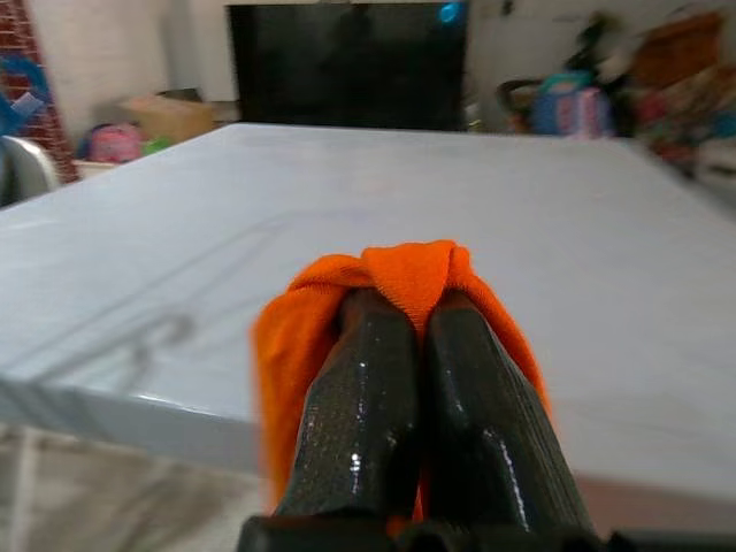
which farther the point at [541, 427] vs the orange cloth at [397, 269] ... The orange cloth at [397, 269].
range to the point at [311, 344] ... 9.1 centimetres.
the point at [695, 396] depth ... 22.9 centimetres.
the point at [316, 406] or the point at [429, 289] farther away ... The point at [429, 289].
